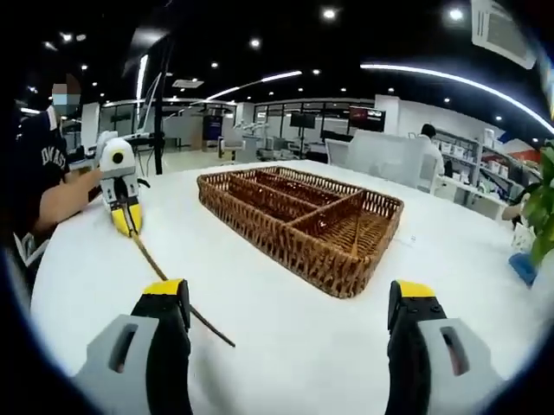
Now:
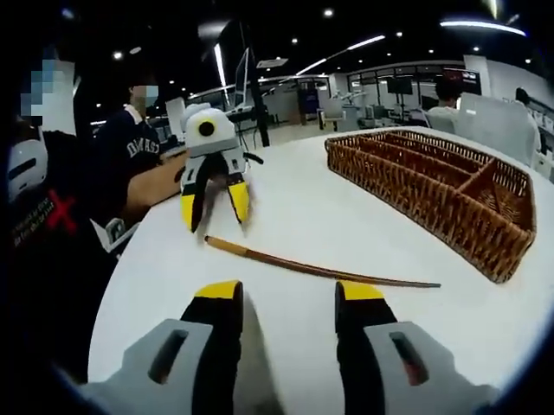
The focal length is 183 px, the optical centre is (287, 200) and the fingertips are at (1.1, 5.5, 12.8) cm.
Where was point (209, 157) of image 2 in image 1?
[115, 180]
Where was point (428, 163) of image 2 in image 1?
[281, 199]
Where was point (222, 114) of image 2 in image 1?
[129, 146]
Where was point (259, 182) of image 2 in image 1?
[147, 206]
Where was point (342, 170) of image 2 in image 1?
[207, 203]
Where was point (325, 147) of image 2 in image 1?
[197, 182]
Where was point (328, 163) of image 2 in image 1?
[199, 196]
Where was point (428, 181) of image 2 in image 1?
[262, 216]
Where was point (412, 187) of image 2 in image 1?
[252, 221]
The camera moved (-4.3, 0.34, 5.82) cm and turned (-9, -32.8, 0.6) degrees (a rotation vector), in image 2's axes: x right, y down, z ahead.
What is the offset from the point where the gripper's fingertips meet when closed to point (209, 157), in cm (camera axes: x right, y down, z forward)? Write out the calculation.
Same point in image 1: (115, 180)
Lens distortion: too large to triangulate
Depth by eye: about 24.7 cm
Right of the camera: about -11.5 cm
Down from the camera: about -6.3 cm
Offset = (right, down, depth) - fingertips = (-11.5, -6.3, 24.7) - (1.1, 5.5, 12.8) = (-12.6, -11.8, 11.9) cm
Between the fingers? no
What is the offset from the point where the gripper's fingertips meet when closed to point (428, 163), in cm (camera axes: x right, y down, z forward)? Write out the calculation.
Same point in image 1: (281, 199)
Lens distortion: too large to triangulate
Depth by eye: about 19.6 cm
Right of the camera: about 19.9 cm
Down from the camera: about -5.2 cm
Offset = (right, down, depth) - fingertips = (19.9, -5.2, 19.6) - (1.1, 5.5, 12.8) = (18.8, -10.7, 6.8) cm
Between the fingers? no
